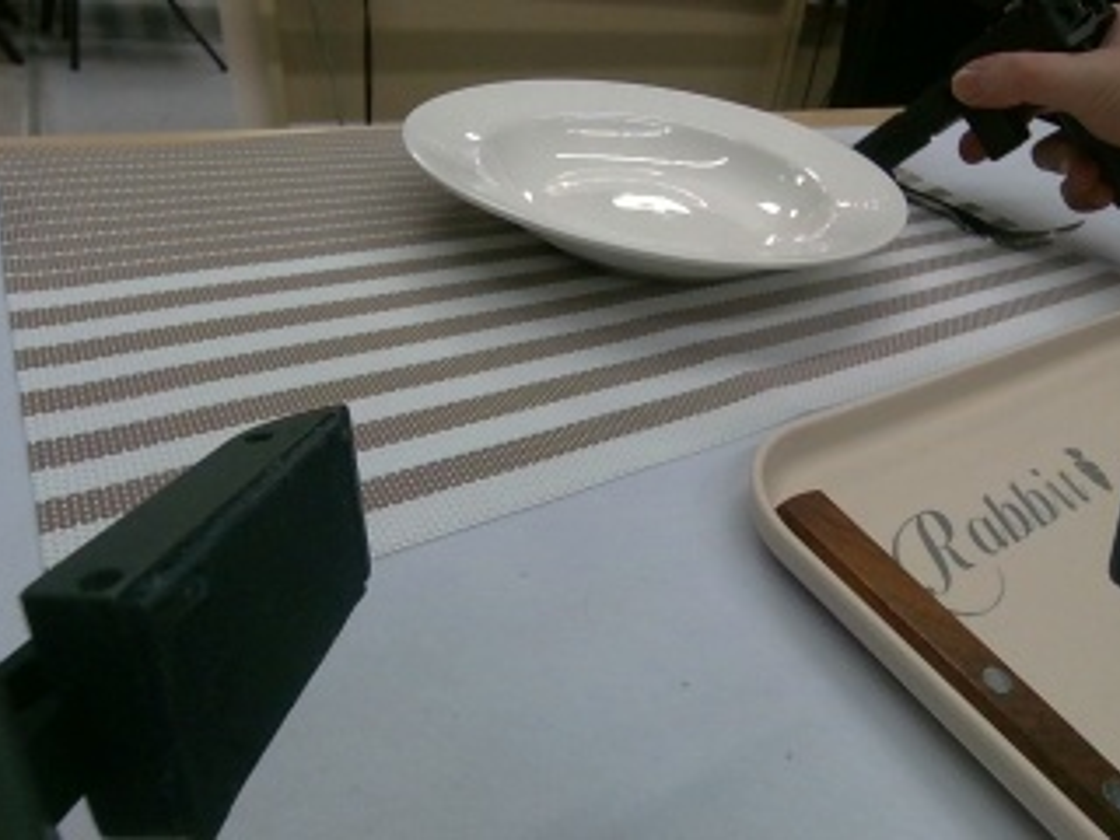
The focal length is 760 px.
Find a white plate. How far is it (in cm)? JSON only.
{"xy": [670, 183], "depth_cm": 37.6}
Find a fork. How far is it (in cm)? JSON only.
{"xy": [1006, 236], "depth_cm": 41.4}
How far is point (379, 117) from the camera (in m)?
1.47
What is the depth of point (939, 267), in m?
0.37
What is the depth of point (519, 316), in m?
0.27
